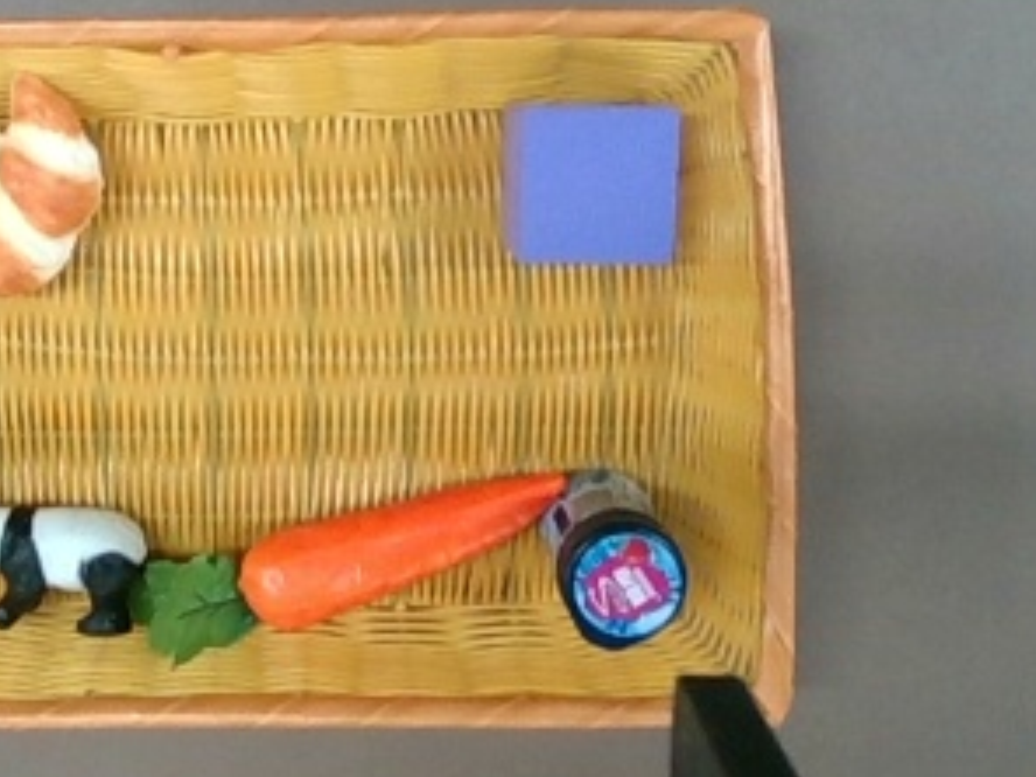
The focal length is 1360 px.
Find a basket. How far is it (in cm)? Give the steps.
Location: (288, 330)
Opposite edges: (272, 24), (285, 724)
Size in the image = √((285 - 272)² + (724 - 24)²) = 700 px
Physical size ≈ 27.6 cm
Distance from the camera = focal length · physical size / size in the image = 1360 · 27.6 / 700 = 53.6 cm
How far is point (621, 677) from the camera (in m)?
0.552
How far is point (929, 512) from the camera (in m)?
0.594
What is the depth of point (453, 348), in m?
0.588
